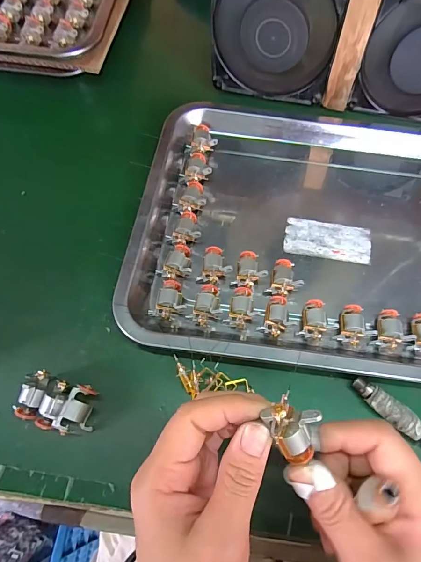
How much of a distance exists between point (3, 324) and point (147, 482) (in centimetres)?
20.3

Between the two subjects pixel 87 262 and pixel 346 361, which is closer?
pixel 346 361

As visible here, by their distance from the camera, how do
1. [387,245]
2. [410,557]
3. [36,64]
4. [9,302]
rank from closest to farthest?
[410,557] → [9,302] → [36,64] → [387,245]

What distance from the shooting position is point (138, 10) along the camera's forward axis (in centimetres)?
56.3

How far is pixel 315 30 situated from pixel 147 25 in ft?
0.95

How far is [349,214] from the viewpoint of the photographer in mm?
590

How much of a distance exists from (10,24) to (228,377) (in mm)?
425

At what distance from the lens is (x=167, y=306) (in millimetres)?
297

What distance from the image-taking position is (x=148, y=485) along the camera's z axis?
0.541 ft

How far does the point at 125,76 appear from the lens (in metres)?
0.50

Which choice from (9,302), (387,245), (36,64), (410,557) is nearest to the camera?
(410,557)

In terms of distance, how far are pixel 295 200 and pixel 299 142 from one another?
0.14 m

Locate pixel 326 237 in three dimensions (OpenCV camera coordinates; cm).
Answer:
(10.8, -3.8, 33.4)

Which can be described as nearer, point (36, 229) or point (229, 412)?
point (229, 412)

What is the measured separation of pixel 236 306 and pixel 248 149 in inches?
10.87

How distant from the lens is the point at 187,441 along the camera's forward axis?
6.65 inches

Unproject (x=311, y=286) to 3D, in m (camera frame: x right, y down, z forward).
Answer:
(0.177, 0.012, 0.623)

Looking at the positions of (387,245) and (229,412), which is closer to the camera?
(229,412)

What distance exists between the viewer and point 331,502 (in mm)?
158

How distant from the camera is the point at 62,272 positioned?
1.086 feet

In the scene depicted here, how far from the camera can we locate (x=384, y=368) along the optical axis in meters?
0.26

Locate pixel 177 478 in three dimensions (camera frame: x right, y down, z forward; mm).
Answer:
(-15, 91, 165)

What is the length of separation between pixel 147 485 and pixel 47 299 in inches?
7.89
